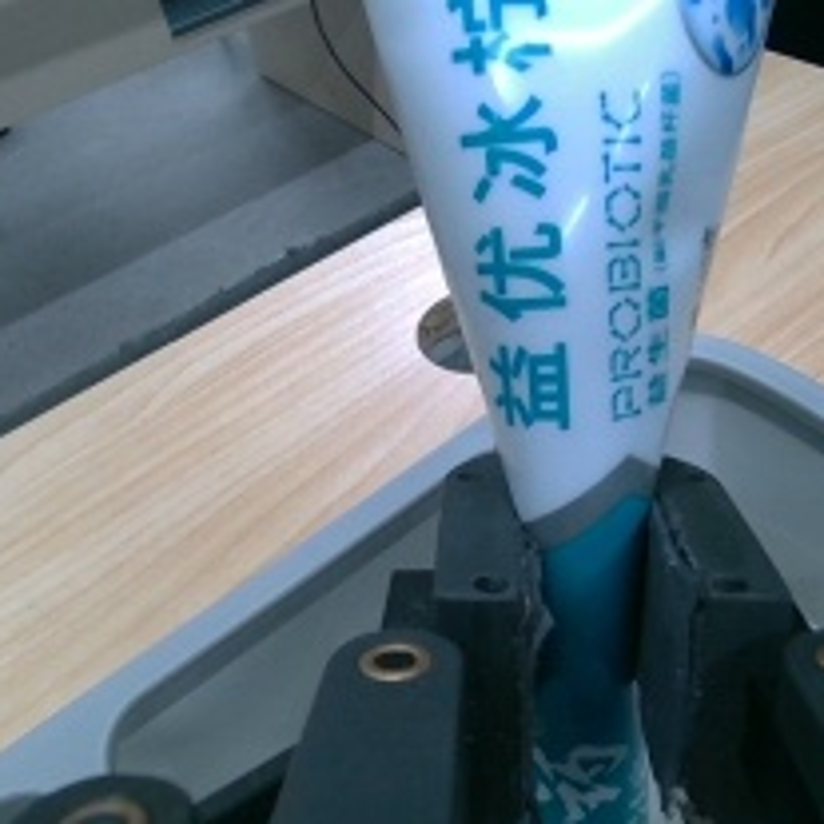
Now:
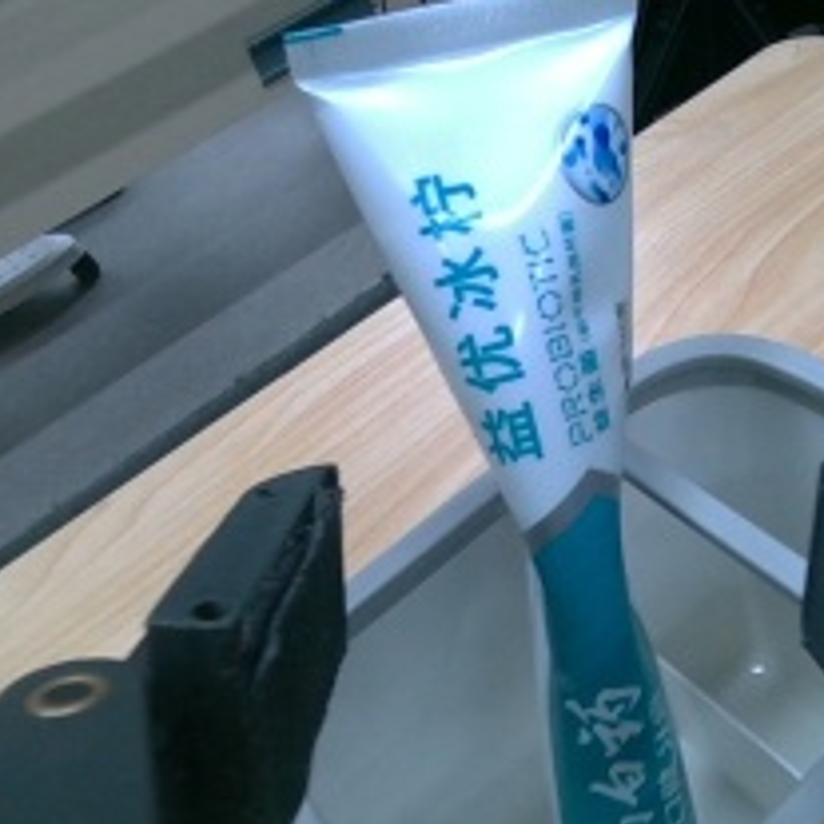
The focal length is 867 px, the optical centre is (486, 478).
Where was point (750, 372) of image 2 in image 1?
[719, 379]
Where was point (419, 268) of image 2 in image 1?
moved
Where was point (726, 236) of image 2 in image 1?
hidden
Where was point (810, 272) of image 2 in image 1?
[740, 282]
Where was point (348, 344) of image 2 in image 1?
[248, 314]
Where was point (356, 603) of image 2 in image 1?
[245, 618]
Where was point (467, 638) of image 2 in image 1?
hidden
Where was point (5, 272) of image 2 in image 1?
out of view
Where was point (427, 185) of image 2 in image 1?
moved
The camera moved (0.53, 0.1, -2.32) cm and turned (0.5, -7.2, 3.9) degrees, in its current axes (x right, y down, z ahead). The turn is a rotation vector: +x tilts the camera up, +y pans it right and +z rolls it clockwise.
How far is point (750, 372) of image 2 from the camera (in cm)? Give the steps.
In image 1: (719, 379)
Lens distortion: small
Corrected for the turn = (719, 379) rotated by (-0.5, 7.2, -3.9) degrees = (833, 363)
Shift in x = 833 - 750 = 83 px
Pixels from centre = 833 - 486 = 347 px
Depth = (focal length · move right - pixels from centre · move ahead) / shift = (867 · 0.53 - 347 · (-2.32)) / 83 = (459.51 - (-805.04)) / 83 = 1264.55 / 83 = 15.2 cm
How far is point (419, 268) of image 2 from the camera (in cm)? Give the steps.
In image 1: it moved, so can't triangulate
Estimated depth ≈ 11.1 cm
